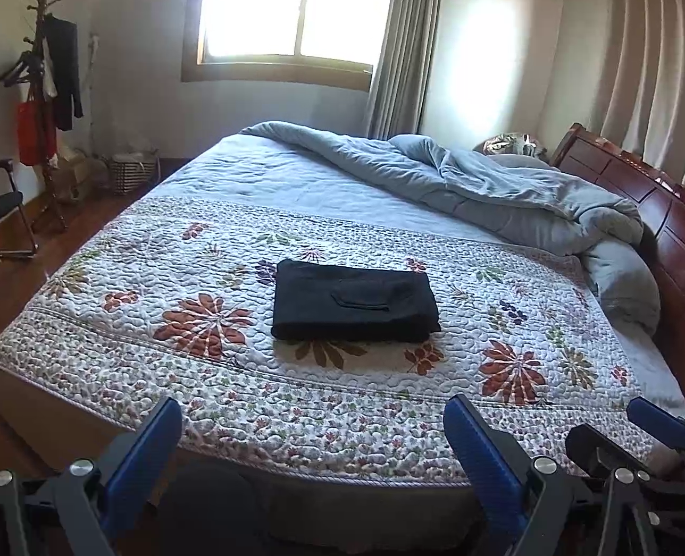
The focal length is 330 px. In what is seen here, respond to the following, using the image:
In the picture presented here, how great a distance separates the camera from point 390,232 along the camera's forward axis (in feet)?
3.38

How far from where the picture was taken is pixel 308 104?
2.10 metres

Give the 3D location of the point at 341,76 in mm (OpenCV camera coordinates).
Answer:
(22, -1424, 1990)

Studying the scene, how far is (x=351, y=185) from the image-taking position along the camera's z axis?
1360 mm

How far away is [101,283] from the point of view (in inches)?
22.68

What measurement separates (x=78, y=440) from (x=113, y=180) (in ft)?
7.79

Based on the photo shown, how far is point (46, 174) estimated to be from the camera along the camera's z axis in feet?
4.57

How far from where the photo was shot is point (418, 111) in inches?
76.93

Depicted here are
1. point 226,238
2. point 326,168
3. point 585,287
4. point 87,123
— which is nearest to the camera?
point 226,238

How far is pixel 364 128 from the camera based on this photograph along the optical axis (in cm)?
213.1

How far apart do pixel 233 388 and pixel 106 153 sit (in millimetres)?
2788

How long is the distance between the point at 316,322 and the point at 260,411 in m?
0.19

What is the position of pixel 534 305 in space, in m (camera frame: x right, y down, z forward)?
(0.541, 0.066, 0.802)

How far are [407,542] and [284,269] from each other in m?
0.64

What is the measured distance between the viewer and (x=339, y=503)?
1.320 ft

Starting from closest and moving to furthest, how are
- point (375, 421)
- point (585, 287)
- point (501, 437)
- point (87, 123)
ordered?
point (501, 437)
point (375, 421)
point (585, 287)
point (87, 123)

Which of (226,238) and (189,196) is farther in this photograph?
(189,196)

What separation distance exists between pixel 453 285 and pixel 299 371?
490mm

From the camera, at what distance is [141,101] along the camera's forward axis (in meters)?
1.95

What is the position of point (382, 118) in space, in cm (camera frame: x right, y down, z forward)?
(28.3, -107.3, 200.5)

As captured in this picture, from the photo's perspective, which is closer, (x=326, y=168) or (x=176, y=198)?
(x=176, y=198)

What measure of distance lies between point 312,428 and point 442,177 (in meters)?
1.17
